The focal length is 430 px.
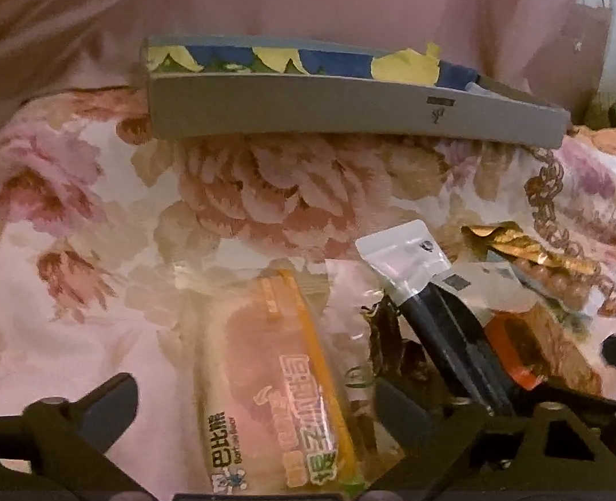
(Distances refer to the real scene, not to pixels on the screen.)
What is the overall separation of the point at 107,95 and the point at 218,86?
0.129 metres

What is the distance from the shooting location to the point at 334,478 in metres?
0.115

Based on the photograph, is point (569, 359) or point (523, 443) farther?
point (569, 359)

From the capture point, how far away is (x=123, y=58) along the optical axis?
40.7 centimetres

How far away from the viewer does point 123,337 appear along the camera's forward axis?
0.201 m

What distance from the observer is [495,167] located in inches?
13.46

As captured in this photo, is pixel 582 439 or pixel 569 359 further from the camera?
pixel 569 359

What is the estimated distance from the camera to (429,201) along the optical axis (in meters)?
0.323

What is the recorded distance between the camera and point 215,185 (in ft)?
0.902

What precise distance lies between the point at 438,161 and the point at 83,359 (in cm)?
28.1

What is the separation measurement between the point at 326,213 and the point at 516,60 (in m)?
0.596

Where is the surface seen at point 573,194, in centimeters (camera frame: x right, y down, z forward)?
(27.6, -6.1, 37.9)

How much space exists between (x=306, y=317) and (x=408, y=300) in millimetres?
55

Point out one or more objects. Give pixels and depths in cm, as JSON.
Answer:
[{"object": "floral bed", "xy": [24, 254], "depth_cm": 20.6}, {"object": "orange-striped bread packet", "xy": [281, 391], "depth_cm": 13.6}]

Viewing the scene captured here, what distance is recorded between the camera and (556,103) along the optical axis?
83.3 centimetres

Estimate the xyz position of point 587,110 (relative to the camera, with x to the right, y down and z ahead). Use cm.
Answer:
(70.2, -35.1, 85.8)

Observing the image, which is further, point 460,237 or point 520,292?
point 460,237

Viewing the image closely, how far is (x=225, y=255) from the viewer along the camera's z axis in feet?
0.862
